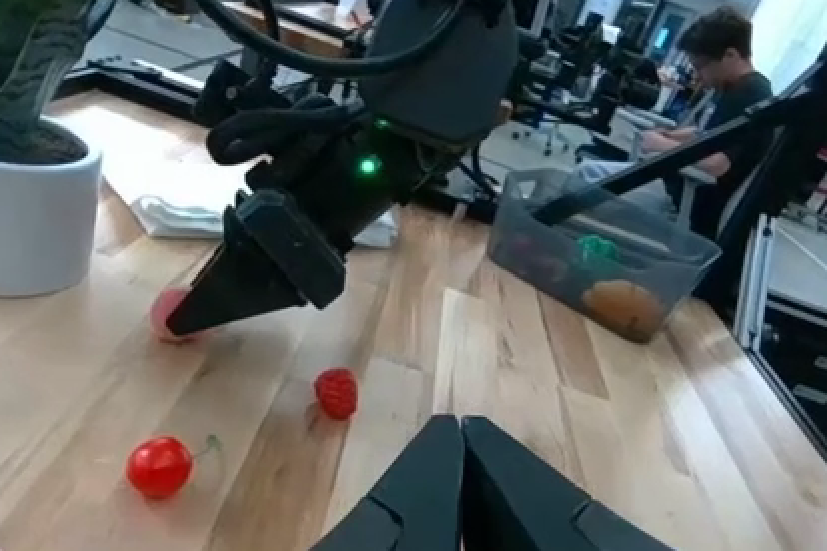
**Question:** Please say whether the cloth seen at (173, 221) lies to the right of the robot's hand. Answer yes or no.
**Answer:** no

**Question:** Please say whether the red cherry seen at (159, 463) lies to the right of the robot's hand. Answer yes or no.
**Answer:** no

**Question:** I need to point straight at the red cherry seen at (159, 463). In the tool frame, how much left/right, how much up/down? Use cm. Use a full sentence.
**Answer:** The sideways and vertical offset from the gripper's axis to the red cherry seen at (159, 463) is 11.3 centimeters left and 8.3 centimeters down.

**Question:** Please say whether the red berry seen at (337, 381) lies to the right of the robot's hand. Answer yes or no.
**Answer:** no

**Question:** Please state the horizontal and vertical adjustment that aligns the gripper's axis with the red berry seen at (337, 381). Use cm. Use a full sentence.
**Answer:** To center the red berry seen at (337, 381) on the tool axis, the gripper moves 5.1 centimeters left and 8.8 centimeters down.

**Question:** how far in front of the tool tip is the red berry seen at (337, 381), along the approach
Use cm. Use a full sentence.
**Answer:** To be level with the red berry seen at (337, 381), the gripper must still advance 22.7 centimeters.

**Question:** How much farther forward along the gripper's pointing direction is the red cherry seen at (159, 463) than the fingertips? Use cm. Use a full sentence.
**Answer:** Along the tool axis, the red cherry seen at (159, 463) sits beyond the tool tip by 13.3 centimeters.

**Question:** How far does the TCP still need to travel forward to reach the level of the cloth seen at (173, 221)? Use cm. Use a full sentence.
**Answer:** The remaining forward travel before the fingers are even with the cloth seen at (173, 221) is 37.1 centimeters.

